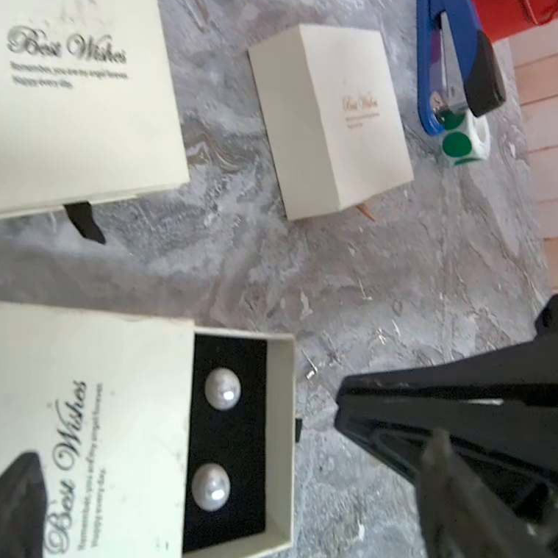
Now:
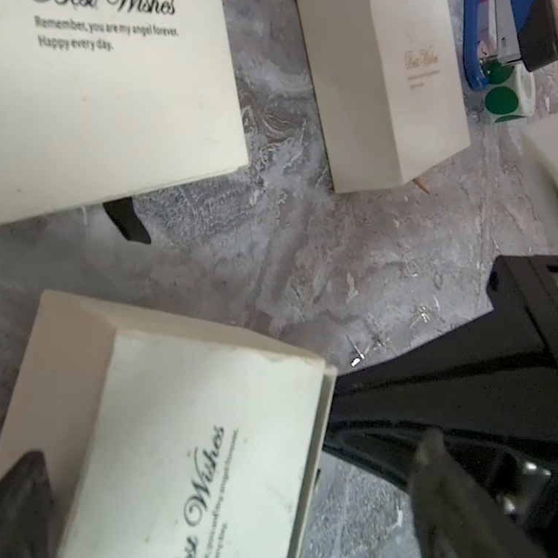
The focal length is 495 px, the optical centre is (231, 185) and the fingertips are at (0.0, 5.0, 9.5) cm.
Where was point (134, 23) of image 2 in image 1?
[91, 69]
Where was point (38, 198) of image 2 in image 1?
[8, 195]
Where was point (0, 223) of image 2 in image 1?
out of view
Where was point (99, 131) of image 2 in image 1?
[60, 148]
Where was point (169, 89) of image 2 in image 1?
[120, 118]
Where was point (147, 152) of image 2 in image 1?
[100, 166]
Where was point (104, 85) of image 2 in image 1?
[64, 114]
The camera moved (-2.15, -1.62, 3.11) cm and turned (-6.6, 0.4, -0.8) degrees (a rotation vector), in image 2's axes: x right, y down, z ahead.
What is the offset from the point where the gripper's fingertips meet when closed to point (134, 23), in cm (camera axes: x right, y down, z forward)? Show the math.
In image 1: (91, 69)
Lens distortion: small
With the camera's turn undone = (91, 69) rotated by (6.6, -0.4, 0.8) degrees = (84, 5)
Shift in x = 84 − 134 = -50 px
Pixels from centre = 84 − 231 = -147 px
Depth = (focal length × move right − pixels from centre × move ahead) / shift = (495 × (-2.15) − (-147) × 3.11) / (-50) = (-1064.25 − (-457.17)) / (-50) = -607.08 / (-50) = 12.1 cm
Right of the camera ≈ -2.4 cm
Down from the camera ≈ -3.7 cm
From the fingertips = (right, down, depth) − fingertips = (-2.4, -3.7, 12.1) − (0.0, 5.0, 9.5) = (-2.4, -8.7, 2.6) cm
Between the fingers? no
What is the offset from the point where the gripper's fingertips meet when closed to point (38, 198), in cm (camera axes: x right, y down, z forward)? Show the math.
In image 1: (8, 195)
Lens distortion: small
With the camera's turn undone = (8, 195) rotated by (6.6, -0.4, 0.8) degrees = (3, 135)
Shift in y = 135 − 198 = -63 px
Pixels from centre = 135 − 185 = -50 px
Depth = (focal length × move down − pixels from centre × move ahead) / shift = (495 × (-1.62) − (-50) × 3.11) / (-63) = (-801.9 − (-155.5)) / (-63) = -646.4 / (-63) = 10.3 cm
Right of the camera = (x − centre x) × depth / focal length = (38 − 231) × 10.3 / 495 = -4.0 cm
Down from the camera = (y − centre y) × depth / focal length = (198 − 185) × 10.3 / 495 = 0.3 cm
From the fingertips = (right, down, depth) − fingertips = (-4.0, 0.3, 10.3) − (0.0, 5.0, 9.5) = (-4.0, -4.7, 0.8) cm
Between the fingers? no
